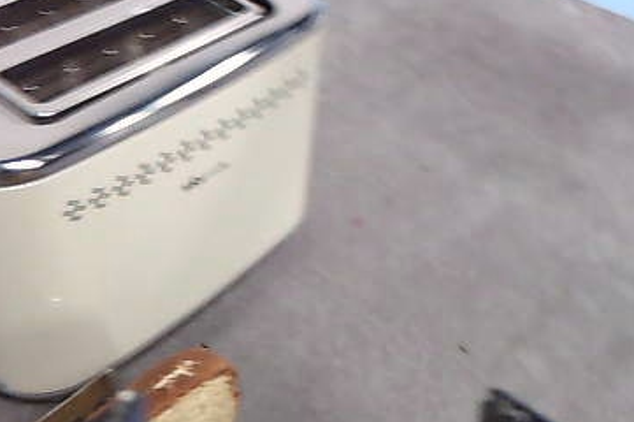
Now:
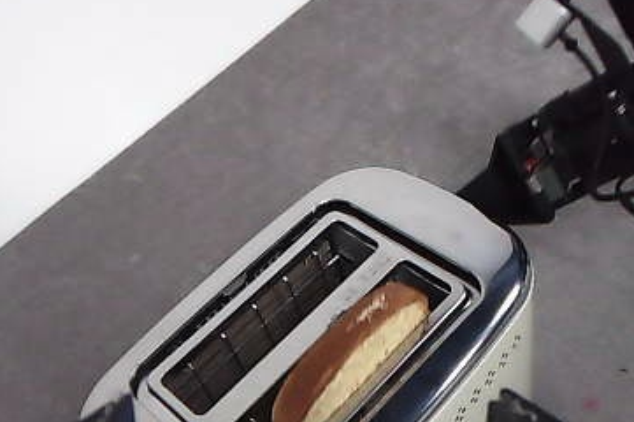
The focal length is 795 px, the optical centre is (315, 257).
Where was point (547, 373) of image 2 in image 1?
[322, 197]
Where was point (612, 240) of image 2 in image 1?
[393, 111]
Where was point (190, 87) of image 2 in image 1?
out of view
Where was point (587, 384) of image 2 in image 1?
[357, 208]
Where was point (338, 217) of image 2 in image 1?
out of view
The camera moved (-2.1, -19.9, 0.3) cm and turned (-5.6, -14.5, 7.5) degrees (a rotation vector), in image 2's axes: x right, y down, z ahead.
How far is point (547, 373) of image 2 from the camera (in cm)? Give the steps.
Match in image 1: (322, 197)
Lens distortion: small
Corrected for the turn = (322, 197) rotated by (5.6, 14.5, -7.5) degrees = (515, 100)
Disparity in y = 100 − 373 = -273 px
Pixels from centre = 100 − 257 = -157 px
Depth = (focal length × move down − pixels from centre × move ahead) / disparity = (795 × (-19.9) − (-157) × 0.3) / (-273) = (-15820.5 − (-47.1)) / (-273) = -15773.4 / (-273) = 57.8 cm
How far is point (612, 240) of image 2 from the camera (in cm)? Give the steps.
Match in image 1: (393, 111)
Lens distortion: small
Corrected for the turn = (393, 111) rotated by (5.6, 14.5, -7.5) degrees = (583, -6)
Disparity in y = -6 − 240 = -246 px
Pixels from centre = -6 − 257 = -263 px
Depth = (focal length × move down − pixels from centre × move ahead) / disparity = (795 × (-19.9) − (-263) × 0.3) / (-246) = (-15820.5 − (-78.9)) / (-246) = -15741.6 / (-246) = 64.0 cm
